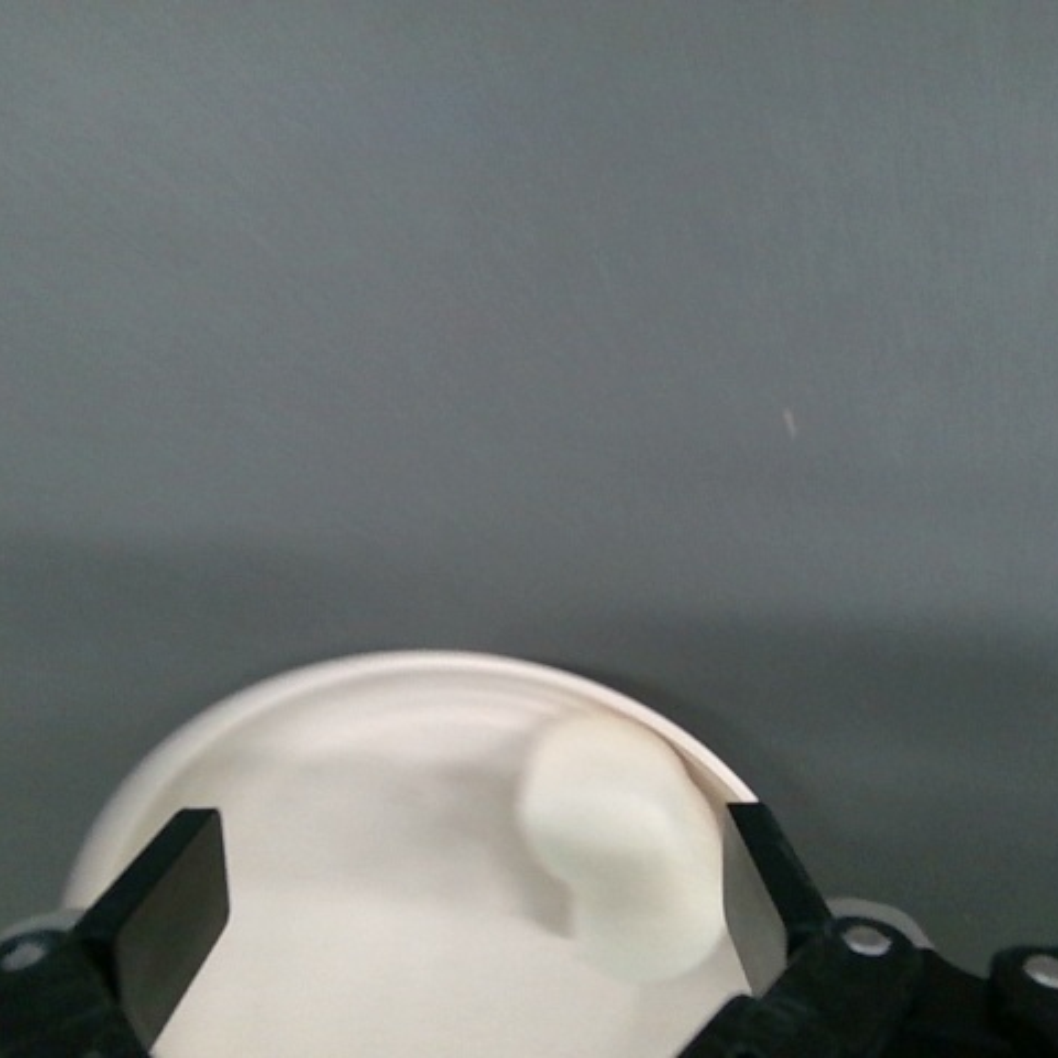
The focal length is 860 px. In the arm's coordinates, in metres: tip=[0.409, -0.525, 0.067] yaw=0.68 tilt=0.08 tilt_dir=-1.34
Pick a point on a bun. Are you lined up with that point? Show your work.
Bun: pixel (618, 849)
Where the gripper would land: (501, 732)
Error right in the picture ≈ 0.030 m
Error up in the picture ≈ -0.020 m
Picture right, in the arm's axes = (cos(yaw), sin(yaw)) = (cos(0.68), sin(0.68)) = (0.778, 0.629)
Picture up, in the arm's axes = (-sin(yaw), cos(yaw)) = (-0.629, 0.778)
Move = error right * picture right + error up * picture up = 0.030 * (0.778, 0.629) + (-0.020) * (-0.629, 0.778) = (0.036, 0.003) m
New position = tip + move = (0.409, -0.525) + (0.036, 0.003) = (0.445, -0.522) m
Length of the move = sqrt(0.036^2 + 0.003^2) = 0.036 m
Lined up (within 0.02 m)? 0.036 >= 0.02, so no
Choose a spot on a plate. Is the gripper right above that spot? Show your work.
Plate: pixel (371, 884)
Where the gripper would land: (501, 732)
Error right in the picture ≈ -0.038 m
Error up in the picture ≈ -0.047 m
Picture right, in the arm's axes = (cos(yaw), sin(yaw)) = (cos(0.68), sin(0.68)) = (0.778, 0.629)
Picture up, in the arm's axes = (-sin(yaw), cos(yaw)) = (-0.629, 0.778)
Move = error right * picture right + error up * picture up = -0.038 * (0.778, 0.629) + (-0.047) * (-0.629, 0.778) = (0.000, -0.060) m
New position = tip + move = (0.409, -0.525) + (0.000, -0.060) = (0.409, -0.585) m
Length of the move = sqrt(0.000^2 + (-0.060)^2) = 0.060 m
Lined up (within 0.02 m)? 0.060 >= 0.02, so no
